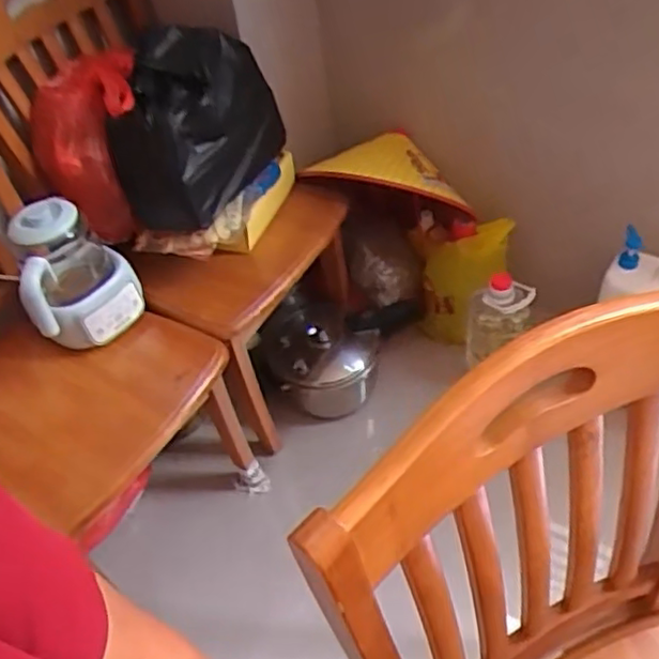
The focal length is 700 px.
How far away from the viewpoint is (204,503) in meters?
1.449

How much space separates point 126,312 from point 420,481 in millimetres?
845

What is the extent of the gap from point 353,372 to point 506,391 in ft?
3.309

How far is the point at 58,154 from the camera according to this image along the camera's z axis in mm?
1201

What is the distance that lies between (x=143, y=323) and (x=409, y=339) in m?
0.657

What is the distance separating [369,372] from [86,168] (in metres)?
0.682

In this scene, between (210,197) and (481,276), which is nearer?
(210,197)

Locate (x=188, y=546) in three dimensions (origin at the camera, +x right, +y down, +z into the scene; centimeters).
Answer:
(-28.8, 44.3, 142.9)

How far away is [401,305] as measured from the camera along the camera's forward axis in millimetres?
1575

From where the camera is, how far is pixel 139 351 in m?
1.192

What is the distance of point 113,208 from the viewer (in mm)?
1226

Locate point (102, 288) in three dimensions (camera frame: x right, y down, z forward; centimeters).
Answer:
(-38.2, -6.9, 117.4)

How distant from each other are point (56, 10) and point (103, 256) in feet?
1.475

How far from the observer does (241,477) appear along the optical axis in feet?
4.748

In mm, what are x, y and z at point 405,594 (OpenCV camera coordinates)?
(126, 437, 1153)

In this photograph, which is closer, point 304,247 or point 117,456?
point 117,456

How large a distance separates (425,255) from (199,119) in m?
0.614

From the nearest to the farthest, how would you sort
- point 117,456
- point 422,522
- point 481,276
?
point 422,522 < point 117,456 < point 481,276

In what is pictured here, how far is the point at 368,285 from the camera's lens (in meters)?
1.558

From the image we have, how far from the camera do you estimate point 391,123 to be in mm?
1800

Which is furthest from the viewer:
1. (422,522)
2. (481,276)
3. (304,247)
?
(481,276)

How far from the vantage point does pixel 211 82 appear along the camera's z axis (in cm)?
116.3

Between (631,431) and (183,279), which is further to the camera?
(183,279)
